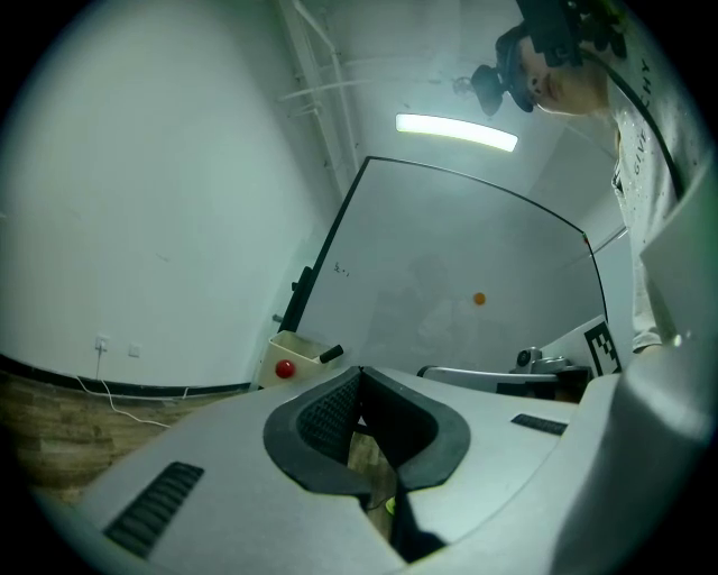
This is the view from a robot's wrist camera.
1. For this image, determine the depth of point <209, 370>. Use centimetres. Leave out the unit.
135.9
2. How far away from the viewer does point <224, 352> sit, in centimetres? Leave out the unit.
154.9
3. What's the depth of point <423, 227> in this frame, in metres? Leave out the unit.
0.482
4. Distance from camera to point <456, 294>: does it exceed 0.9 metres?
nope
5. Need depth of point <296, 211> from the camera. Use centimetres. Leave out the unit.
217.5
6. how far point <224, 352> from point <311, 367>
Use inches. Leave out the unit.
79.4
